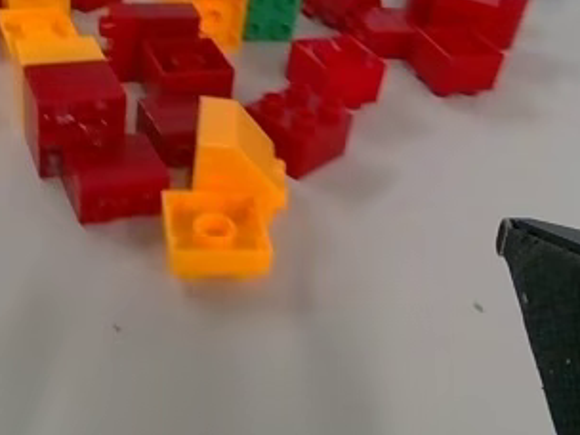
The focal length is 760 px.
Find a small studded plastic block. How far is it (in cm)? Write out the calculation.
Pixel: (306, 124)
Edges: (286, 91), (330, 160)
Span in pixels = √((330 - 286)² + (160 - 91)²) = 82 px
True span ≈ 3.1 cm
Depth = focal length · true span / span in pixels = 760 · 3.1 / 82 = 28.7 cm
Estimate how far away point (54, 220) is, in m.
0.25
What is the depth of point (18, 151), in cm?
27.6
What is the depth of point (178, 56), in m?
0.30
